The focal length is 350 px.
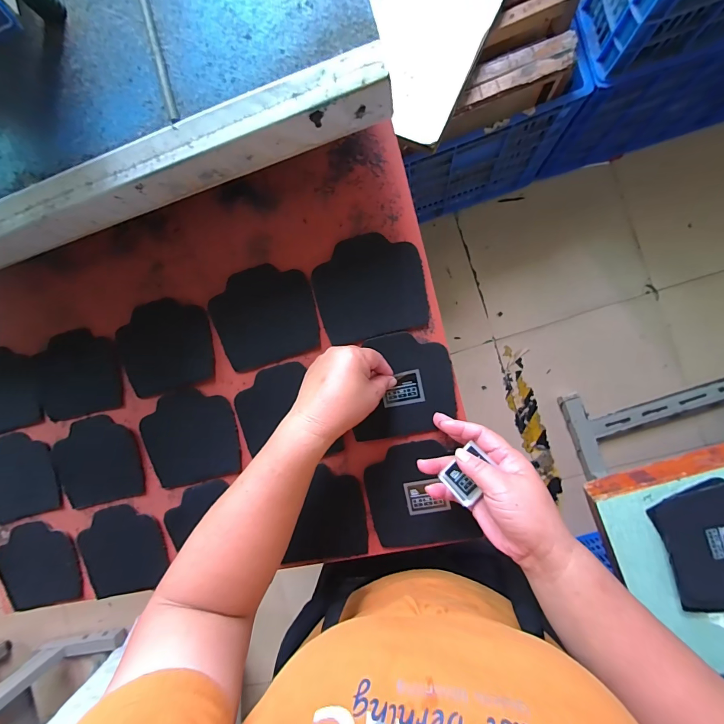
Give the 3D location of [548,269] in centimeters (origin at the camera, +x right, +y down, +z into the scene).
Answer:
(61.9, -30.6, 114.7)

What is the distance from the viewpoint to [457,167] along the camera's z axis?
3.073 feet

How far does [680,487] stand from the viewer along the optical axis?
43.0cm

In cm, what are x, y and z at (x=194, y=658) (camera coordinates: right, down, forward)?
(-12.2, 21.6, 25.2)

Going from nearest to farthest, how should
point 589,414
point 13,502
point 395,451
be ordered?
point 395,451 < point 13,502 < point 589,414

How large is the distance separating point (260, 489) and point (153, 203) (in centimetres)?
31.2

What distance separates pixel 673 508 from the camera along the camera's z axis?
42.7 centimetres

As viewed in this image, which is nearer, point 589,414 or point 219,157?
point 219,157

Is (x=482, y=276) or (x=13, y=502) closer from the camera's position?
(x=13, y=502)

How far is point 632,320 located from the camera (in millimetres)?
1112

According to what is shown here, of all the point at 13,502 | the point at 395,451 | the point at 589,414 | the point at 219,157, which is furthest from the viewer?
the point at 589,414

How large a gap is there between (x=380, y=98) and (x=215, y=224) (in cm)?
25.2

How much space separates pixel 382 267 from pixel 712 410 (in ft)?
4.246

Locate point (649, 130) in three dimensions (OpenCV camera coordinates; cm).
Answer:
(87.2, -70.1, 105.1)

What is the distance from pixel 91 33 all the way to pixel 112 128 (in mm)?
95

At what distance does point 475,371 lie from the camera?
120.8cm

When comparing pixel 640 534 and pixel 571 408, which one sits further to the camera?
pixel 571 408

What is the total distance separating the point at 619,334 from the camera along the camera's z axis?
1108 mm

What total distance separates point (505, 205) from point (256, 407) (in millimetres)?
1137

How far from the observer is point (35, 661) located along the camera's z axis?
1.515 metres

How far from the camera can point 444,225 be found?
3.972 feet

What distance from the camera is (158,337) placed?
0.460 metres

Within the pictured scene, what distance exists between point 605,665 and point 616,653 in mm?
13
